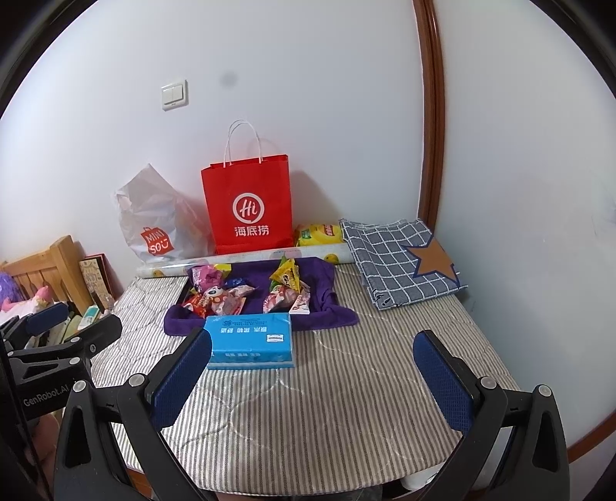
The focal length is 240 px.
the point at (396, 360) further from lens than the purple cloth at (338, 314)
Yes or no?

no

Please report the distance between the lens and the point at (402, 162). In cm, please.

68.9 centimeters

Tell me how far into the scene the yellow-green packet at (287, 273) sits, measured from the camera. In cm, please.

47.4 centimeters

Does the gap between the lens and the point at (484, 120) exceed 80 centimeters? Yes or no?

no

Does the blue tissue pack at (250, 341) lie farther from the camera than the point at (262, 433)? Yes or no?

yes

I'm checking: the point at (220, 95) further than 100 centimeters from the camera? Yes or no?

no

If I'm looking through this camera, how far away is the point at (323, 264) (cm)?

58.4 centimeters

For the log: distance between the yellow-green packet at (287, 273) and the purple cloth at (338, 314) (cm)?

13.0 centimeters

